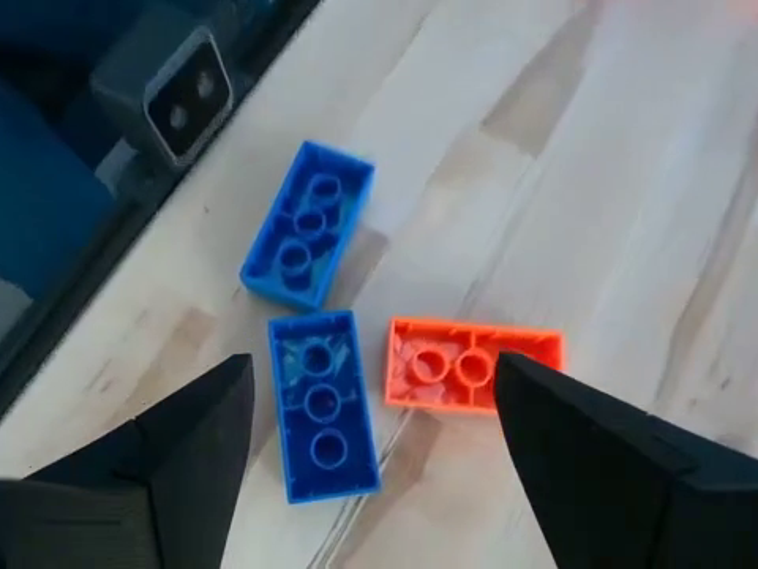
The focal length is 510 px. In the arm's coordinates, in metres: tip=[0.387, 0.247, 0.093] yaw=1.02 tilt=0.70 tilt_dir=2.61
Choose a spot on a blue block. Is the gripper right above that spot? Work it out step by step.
Blue block: pixel (330, 465)
Spot straight below the gripper: (366, 409)
Gap right in the image ≈ -0.013 m
Gap up in the image ≈ -0.020 m
Image right, in the arm's axes = (cos(yaw), sin(yaw)) = (cos(1.02), sin(1.02)) = (0.523, 0.852)
Image up, in the arm's axes = (-sin(yaw), cos(yaw)) = (-0.852, 0.523)
Move = gap right × image right + gap up × image up = -0.013 × (0.523, 0.852) + (-0.020) × (-0.852, 0.523) = (0.010, -0.022) m
Goal = tip + move = (0.387, 0.247) + (0.010, -0.022) = (0.397, 0.225) m
Length of the move = √(0.010² + (-0.022)²) = 0.024 m
Lined up (within 0.02 m)? 0.024 ≥ 0.02, so no
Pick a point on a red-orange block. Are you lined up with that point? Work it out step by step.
Red-orange block: pixel (442, 353)
Spot straight below the gripper: (366, 409)
Gap right in the image ≈ 0.029 m
Gap up in the image ≈ 0.020 m
Image right, in the arm's axes = (cos(yaw), sin(yaw)) = (cos(1.02), sin(1.02)) = (0.523, 0.852)
Image up, in the arm's axes = (-sin(yaw), cos(yaw)) = (-0.852, 0.523)
Move = gap right × image right + gap up × image up = 0.029 × (0.523, 0.852) + 0.020 × (-0.852, 0.523) = (-0.002, 0.035) m
Goal = tip + move = (0.387, 0.247) + (-0.002, 0.035) = (0.385, 0.282) m
Length of the move = √((-0.002)² + 0.035²) = 0.035 m
Lined up (within 0.02 m)? 0.035 ≥ 0.02, so no
